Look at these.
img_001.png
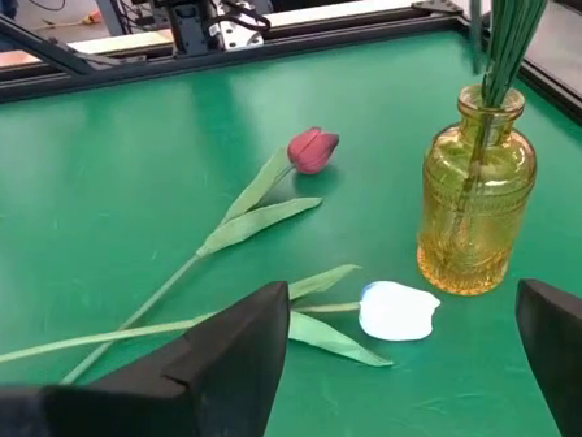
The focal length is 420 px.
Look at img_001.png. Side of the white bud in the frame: right.
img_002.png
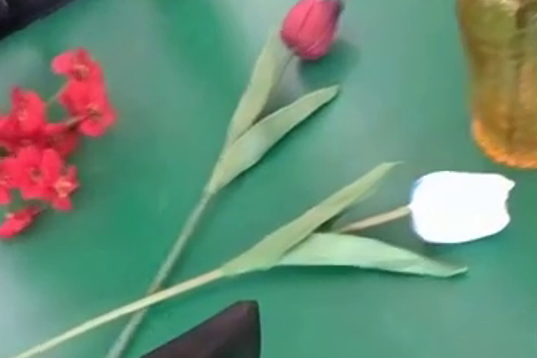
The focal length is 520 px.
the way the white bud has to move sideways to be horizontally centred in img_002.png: left.
